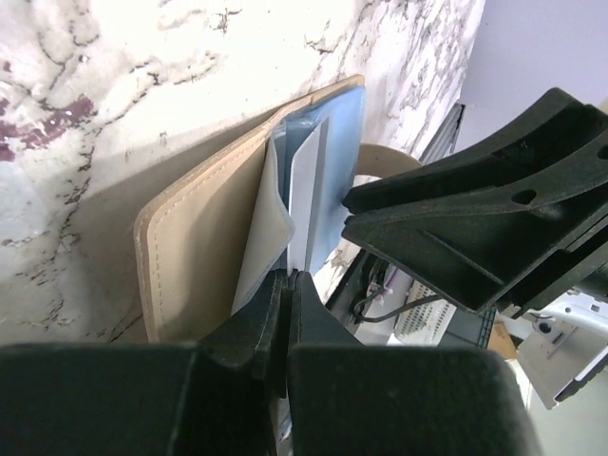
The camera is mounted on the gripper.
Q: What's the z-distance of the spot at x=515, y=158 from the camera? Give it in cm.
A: 18.7 centimetres, roughly.
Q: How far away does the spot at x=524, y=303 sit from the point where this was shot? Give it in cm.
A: Depth: 18.4 centimetres.
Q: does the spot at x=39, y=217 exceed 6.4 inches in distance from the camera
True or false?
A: false
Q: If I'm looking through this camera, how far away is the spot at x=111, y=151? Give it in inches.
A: The spot at x=111, y=151 sits about 3.2 inches away.
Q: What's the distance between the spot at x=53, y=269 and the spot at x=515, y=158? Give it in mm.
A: Approximately 198 millimetres.
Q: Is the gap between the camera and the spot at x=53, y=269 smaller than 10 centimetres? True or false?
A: true
